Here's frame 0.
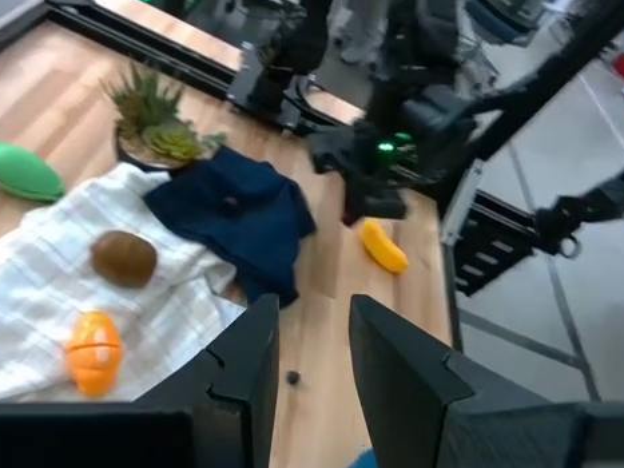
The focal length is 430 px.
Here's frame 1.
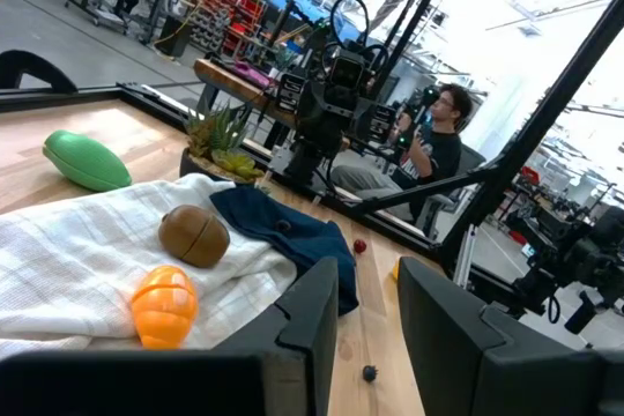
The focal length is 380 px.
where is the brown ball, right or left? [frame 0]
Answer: left
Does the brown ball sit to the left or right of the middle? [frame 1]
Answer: left
